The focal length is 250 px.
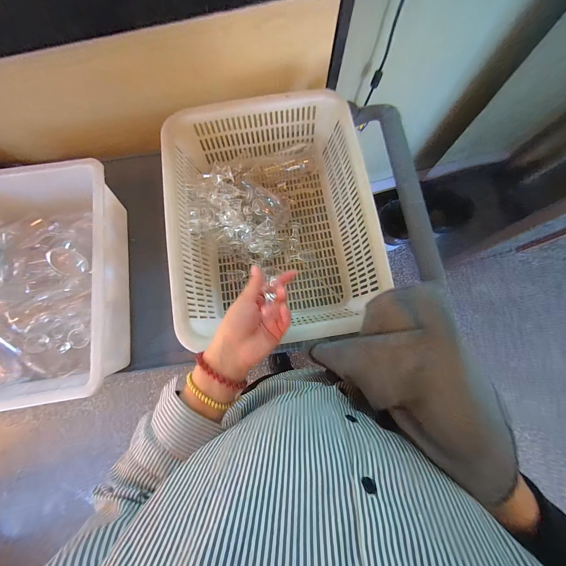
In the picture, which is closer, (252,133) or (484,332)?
(252,133)

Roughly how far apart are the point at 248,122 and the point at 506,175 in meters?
1.511

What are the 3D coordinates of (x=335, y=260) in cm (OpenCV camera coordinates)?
(11.0, -4.8, 52.1)

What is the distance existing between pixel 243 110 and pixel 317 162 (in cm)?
18.8

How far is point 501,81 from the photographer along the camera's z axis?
2.678 feet

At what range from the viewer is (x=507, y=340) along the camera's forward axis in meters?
1.274

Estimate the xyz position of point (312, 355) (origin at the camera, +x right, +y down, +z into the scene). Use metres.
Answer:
(0.046, 0.113, 0.388)

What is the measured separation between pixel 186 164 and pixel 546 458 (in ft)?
6.277

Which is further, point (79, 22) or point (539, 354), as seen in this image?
point (539, 354)

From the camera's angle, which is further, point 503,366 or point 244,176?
point 503,366

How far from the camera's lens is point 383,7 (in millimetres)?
568

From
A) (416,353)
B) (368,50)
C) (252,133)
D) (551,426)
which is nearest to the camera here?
(416,353)

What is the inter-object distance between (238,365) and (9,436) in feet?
6.004

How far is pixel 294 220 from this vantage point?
54.5cm

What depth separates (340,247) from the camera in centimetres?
51.9

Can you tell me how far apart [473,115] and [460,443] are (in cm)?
116.7

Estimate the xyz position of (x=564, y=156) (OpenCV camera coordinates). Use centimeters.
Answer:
(125.5, -56.4, 110.8)

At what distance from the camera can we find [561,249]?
1373 millimetres

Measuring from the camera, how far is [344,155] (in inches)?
18.68

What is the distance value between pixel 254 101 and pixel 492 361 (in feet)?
5.184

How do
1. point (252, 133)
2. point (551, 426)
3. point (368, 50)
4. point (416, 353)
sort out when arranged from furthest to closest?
point (551, 426) → point (368, 50) → point (252, 133) → point (416, 353)

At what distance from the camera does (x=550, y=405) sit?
1.181 meters

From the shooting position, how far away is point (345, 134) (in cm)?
45.8
